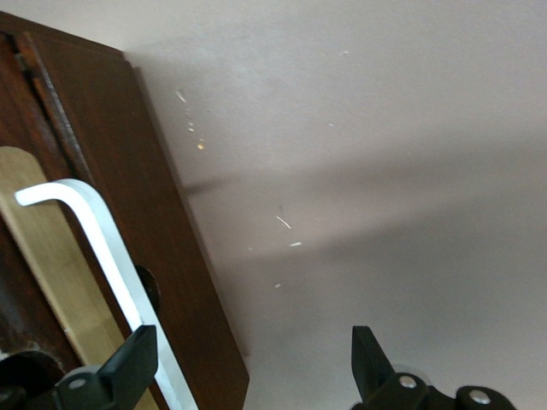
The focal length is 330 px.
Does the white handle at (88, 205) lie closer than 19 centimeters to the tips of the claw? Reply YES or NO. -> YES.
